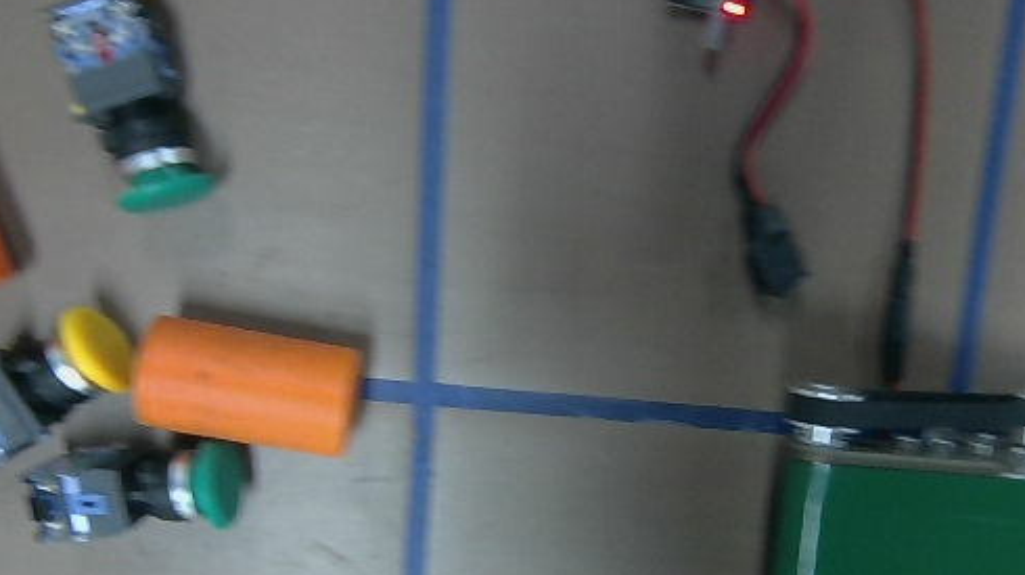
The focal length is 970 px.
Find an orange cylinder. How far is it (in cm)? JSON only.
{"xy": [220, 381], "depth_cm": 37.8}
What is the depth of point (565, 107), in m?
0.41
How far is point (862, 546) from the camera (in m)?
0.38
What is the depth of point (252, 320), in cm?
41.8
